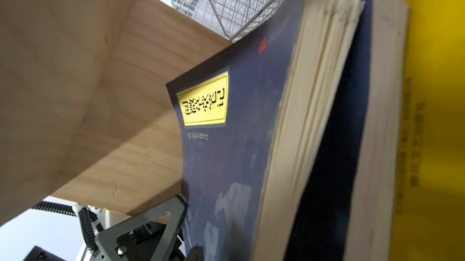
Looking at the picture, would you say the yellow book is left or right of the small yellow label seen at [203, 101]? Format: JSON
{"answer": "right"}
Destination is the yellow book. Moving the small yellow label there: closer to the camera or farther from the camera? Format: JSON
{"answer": "closer"}
